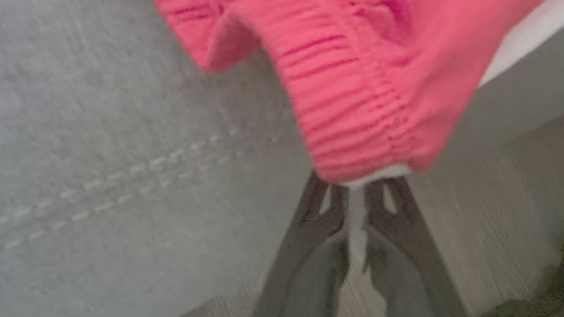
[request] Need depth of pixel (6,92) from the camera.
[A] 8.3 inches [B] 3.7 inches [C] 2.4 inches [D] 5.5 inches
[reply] [D]
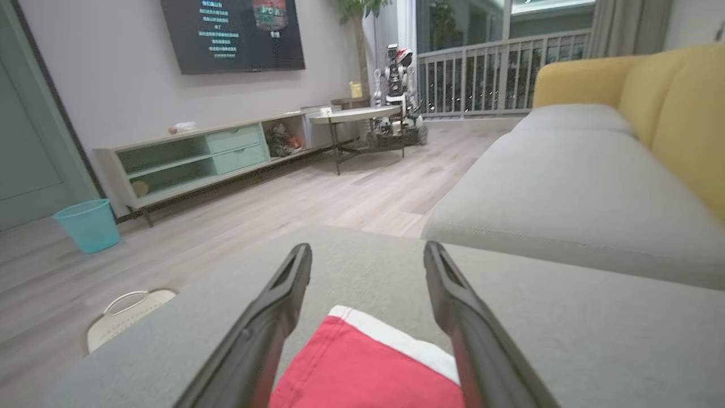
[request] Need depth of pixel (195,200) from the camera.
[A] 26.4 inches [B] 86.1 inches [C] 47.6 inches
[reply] [B]
